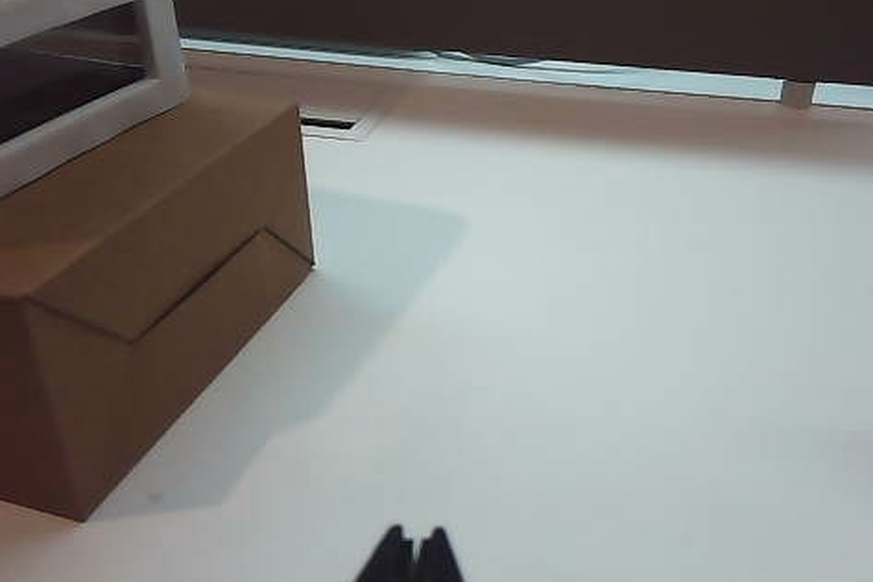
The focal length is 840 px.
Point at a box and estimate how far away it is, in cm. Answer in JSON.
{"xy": [102, 303], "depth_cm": 27.4}
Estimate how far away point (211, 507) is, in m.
0.296
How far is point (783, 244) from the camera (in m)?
0.469
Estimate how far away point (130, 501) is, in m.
0.297
